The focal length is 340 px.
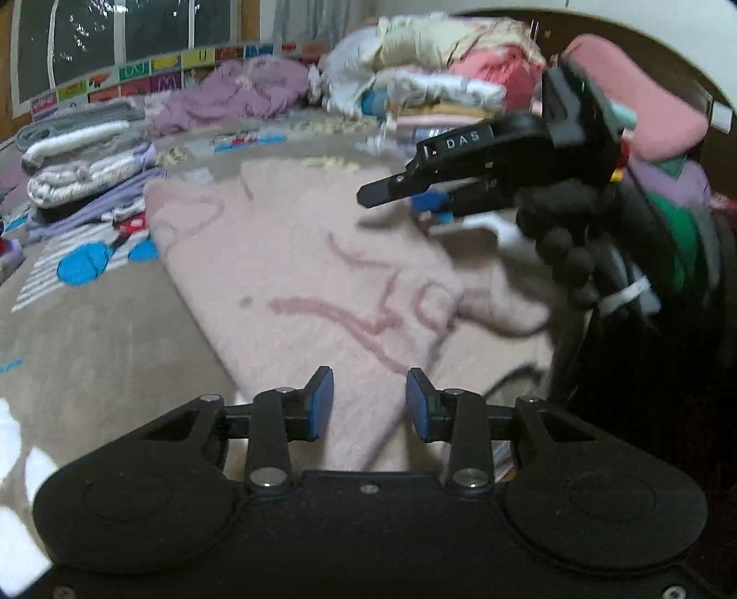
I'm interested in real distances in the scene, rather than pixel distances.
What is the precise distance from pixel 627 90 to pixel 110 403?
123.5 centimetres

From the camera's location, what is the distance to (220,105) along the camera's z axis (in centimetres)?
123.3

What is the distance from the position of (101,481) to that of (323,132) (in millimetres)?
914

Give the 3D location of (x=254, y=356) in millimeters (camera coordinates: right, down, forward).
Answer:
(-61, 31, 173)

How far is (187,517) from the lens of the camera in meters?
0.044

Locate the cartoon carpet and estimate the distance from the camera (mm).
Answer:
(92, 346), 180 mm

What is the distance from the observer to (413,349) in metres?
0.185

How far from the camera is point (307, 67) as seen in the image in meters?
1.406

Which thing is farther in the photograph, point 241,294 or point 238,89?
point 238,89

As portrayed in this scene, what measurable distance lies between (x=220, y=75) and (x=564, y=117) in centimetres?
172.0

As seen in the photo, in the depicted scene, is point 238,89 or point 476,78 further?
point 238,89

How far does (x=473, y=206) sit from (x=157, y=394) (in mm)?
248

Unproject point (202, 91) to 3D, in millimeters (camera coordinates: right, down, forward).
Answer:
(-778, -958, 1247)

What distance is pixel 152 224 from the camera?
0.282 metres

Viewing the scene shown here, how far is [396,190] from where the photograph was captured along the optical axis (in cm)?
22.0

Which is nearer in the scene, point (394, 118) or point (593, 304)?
point (593, 304)

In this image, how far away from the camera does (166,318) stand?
0.209 m

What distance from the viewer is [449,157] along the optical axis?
183mm
